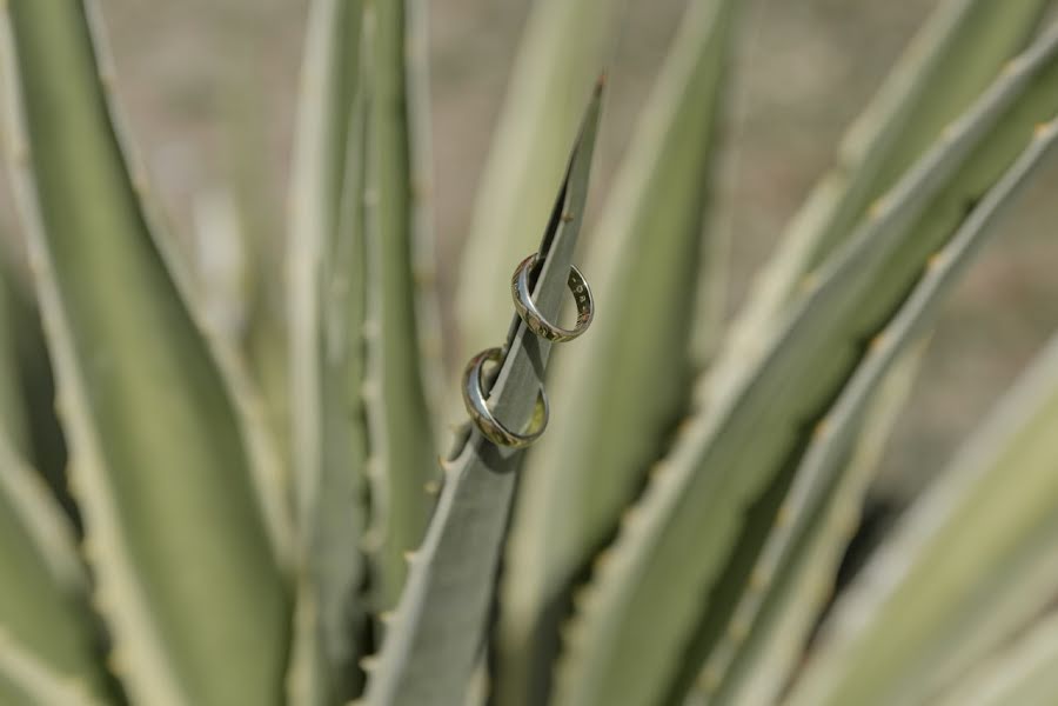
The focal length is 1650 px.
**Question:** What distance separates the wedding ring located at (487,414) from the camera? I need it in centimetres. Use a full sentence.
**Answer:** Looking through the camera, the wedding ring located at (487,414) is about 33.9 cm away.

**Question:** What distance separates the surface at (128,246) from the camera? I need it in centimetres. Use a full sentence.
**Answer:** Looking through the camera, the surface at (128,246) is about 44.0 cm away.

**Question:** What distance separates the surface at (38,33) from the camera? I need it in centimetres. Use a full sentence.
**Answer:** Looking through the camera, the surface at (38,33) is about 40.2 cm away.

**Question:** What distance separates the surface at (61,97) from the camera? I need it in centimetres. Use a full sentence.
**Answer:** Looking through the camera, the surface at (61,97) is about 41.5 cm away.

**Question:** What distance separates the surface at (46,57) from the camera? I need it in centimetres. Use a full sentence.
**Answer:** Looking through the camera, the surface at (46,57) is about 40.6 cm away.

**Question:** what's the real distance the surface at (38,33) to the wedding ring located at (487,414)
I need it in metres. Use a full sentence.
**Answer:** The Euclidean distance from the surface at (38,33) to the wedding ring located at (487,414) measures 0.156 m.

